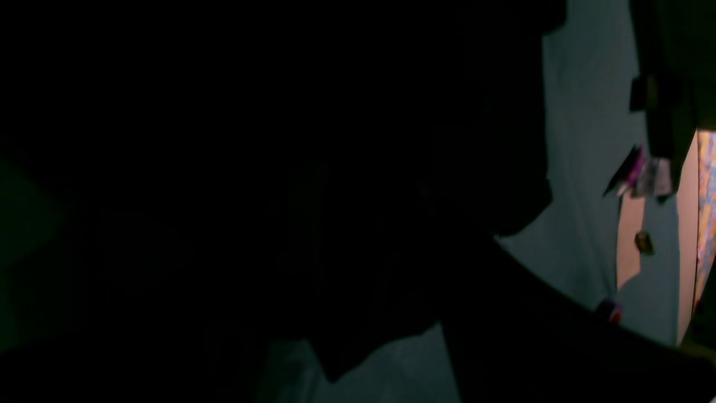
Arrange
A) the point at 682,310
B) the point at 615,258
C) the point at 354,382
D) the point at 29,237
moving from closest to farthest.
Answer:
the point at 29,237 → the point at 354,382 → the point at 615,258 → the point at 682,310

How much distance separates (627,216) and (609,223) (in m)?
0.051

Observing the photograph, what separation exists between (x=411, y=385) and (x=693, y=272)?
2.563 ft

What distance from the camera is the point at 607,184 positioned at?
33.2cm

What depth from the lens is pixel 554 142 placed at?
25.2 centimetres

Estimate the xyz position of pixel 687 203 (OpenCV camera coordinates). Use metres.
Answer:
(0.567, 0.003, 0.520)

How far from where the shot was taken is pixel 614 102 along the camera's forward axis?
0.991 feet

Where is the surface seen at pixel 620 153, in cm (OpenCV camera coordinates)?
(28.6, -5.3, 33.2)

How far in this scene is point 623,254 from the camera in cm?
39.5

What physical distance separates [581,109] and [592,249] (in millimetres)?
167

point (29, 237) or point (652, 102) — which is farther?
point (652, 102)

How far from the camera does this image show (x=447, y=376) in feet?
0.782

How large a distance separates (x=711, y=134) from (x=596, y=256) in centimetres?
46.6

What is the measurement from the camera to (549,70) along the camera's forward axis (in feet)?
0.745

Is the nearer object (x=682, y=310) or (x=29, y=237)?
(x=29, y=237)

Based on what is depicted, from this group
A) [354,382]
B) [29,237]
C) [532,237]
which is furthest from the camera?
[532,237]

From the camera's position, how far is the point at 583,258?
0.335 m

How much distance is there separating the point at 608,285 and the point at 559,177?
0.737ft

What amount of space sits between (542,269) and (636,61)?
0.793 ft

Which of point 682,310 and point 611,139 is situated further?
point 682,310

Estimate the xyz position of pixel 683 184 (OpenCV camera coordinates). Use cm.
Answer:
(52.1, -2.7, 48.4)

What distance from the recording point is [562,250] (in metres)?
0.302

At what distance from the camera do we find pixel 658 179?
381 mm
